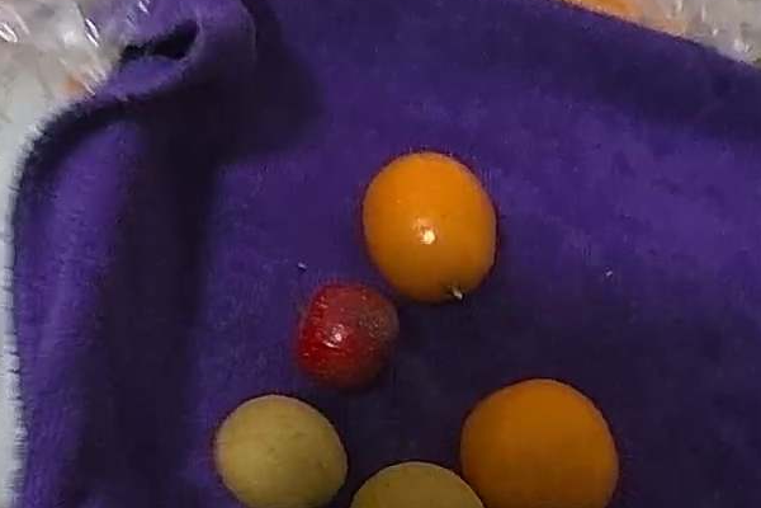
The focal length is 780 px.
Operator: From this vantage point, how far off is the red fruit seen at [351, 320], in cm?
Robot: Around 16.4 cm
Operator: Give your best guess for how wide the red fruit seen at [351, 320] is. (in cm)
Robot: Around 2.0 cm
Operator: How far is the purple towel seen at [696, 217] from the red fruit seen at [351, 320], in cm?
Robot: Around 13.9 cm
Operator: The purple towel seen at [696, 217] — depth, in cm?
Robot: Around 24.8 cm
